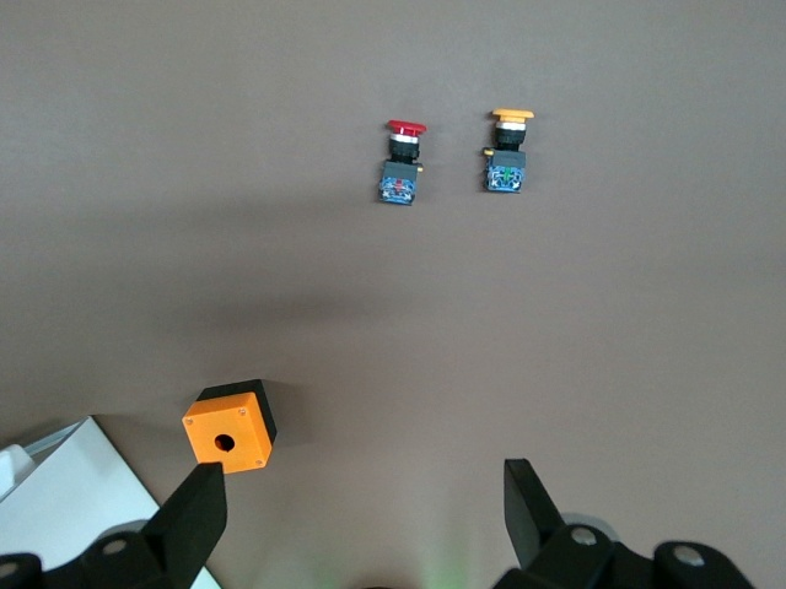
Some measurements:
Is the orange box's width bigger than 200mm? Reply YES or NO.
NO.
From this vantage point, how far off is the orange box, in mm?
502
